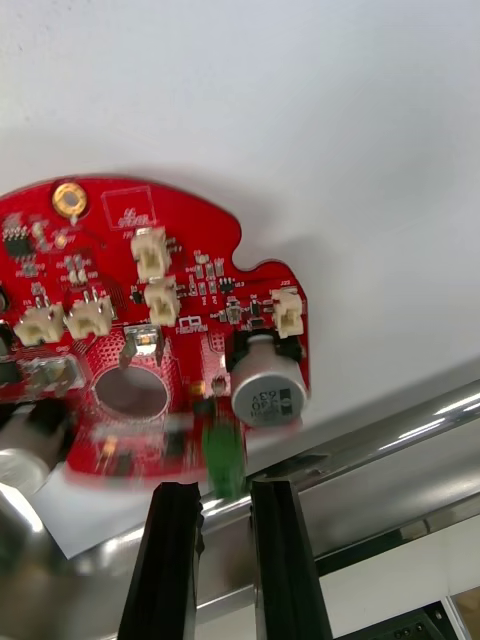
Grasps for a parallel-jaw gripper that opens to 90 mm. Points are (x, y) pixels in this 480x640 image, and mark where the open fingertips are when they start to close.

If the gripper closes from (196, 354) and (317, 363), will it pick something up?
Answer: Yes

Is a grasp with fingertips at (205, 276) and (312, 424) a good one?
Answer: Yes

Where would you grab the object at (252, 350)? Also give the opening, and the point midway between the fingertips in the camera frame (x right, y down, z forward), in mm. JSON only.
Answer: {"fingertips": [[182, 348], [331, 358]], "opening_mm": 41, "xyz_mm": [8, 11, 102]}

